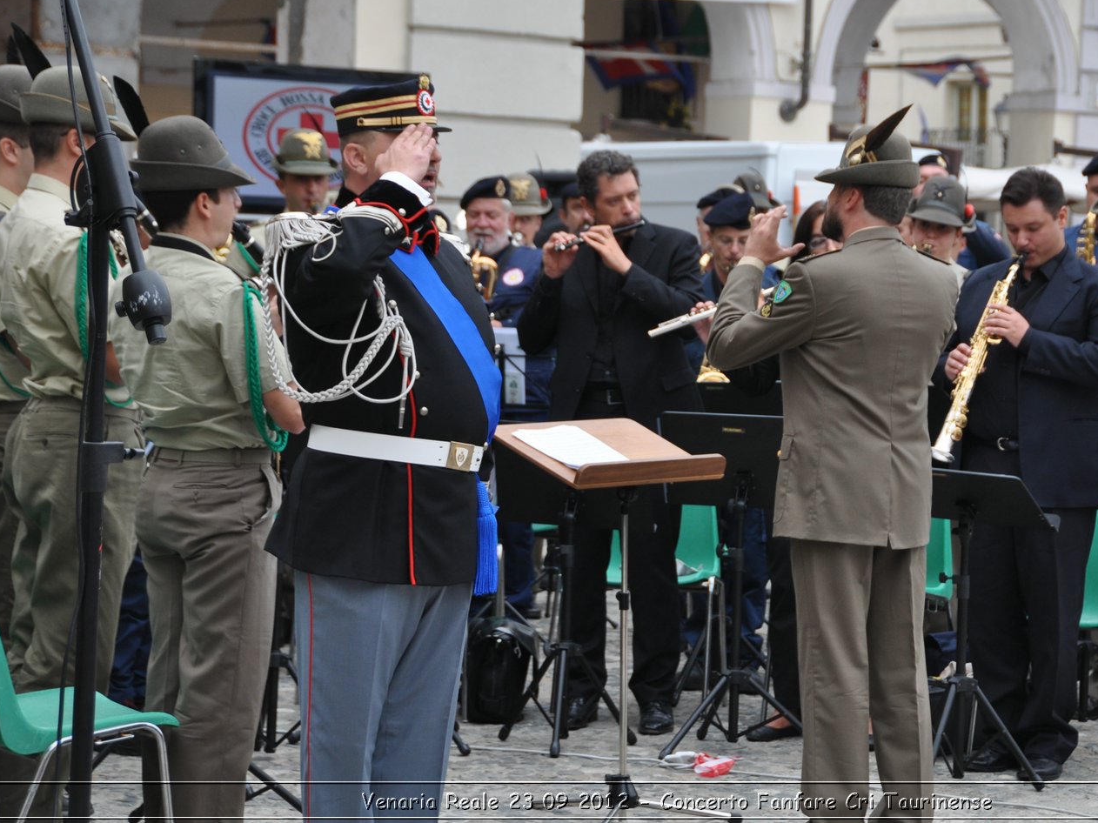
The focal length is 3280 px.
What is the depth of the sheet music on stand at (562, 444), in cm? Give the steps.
Opposite edges: (512, 434), (627, 460)
Actual size: about 35.7 cm
Apparent size = sqrt((627 - 512)^2 + (460 - 434)^2) = 118 px
Depth = focal length * actual size / apparent size = 3280 * 35.7 / 118 = 992.3 cm
